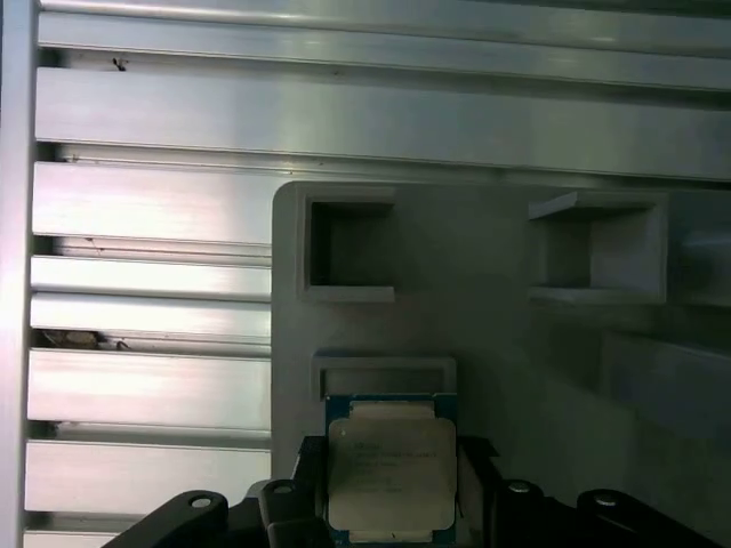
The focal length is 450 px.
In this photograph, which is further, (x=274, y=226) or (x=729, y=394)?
(x=274, y=226)

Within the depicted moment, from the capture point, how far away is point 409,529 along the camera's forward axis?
15.4 centimetres

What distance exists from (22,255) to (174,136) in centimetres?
8.2

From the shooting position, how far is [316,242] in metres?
0.17

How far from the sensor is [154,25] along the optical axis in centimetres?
18.9

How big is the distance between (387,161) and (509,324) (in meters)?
0.09

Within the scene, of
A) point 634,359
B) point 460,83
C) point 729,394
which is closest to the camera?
point 729,394

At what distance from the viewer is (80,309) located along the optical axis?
19.3cm

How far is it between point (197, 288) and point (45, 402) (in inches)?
3.23

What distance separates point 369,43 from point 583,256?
12.8cm

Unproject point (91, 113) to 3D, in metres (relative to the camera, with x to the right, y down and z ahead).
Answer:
(-0.115, -0.071, 0.189)

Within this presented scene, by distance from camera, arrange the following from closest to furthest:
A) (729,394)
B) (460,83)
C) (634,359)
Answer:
(729,394)
(634,359)
(460,83)

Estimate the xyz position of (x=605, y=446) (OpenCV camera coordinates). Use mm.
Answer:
(105, 72, 194)

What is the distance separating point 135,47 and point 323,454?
0.597 ft

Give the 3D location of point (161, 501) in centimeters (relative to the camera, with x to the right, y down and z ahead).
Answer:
(-8.8, 9.6, 19.5)

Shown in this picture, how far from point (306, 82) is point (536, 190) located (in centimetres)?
10.7

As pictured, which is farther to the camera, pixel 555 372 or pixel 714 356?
pixel 555 372

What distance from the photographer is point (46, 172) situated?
0.621 feet

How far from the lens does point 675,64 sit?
0.20 m

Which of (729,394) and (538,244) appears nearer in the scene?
(729,394)

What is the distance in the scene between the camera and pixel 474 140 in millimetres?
194

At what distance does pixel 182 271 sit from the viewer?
0.19 metres

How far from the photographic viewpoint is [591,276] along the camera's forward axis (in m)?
0.19
